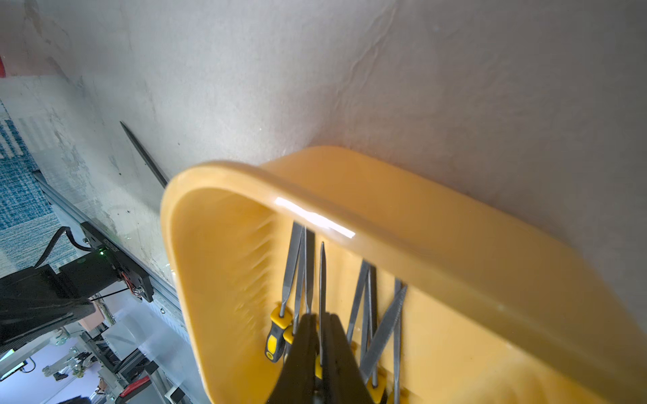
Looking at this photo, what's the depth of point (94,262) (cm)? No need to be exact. 38 centimeters.
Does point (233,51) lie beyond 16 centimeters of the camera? No.
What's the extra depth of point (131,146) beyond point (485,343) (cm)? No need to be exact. 11 centimeters.
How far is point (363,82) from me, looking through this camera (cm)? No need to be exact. 9 centimeters.
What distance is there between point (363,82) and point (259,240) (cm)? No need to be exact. 10 centimeters.
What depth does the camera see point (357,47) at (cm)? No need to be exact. 9 centimeters.
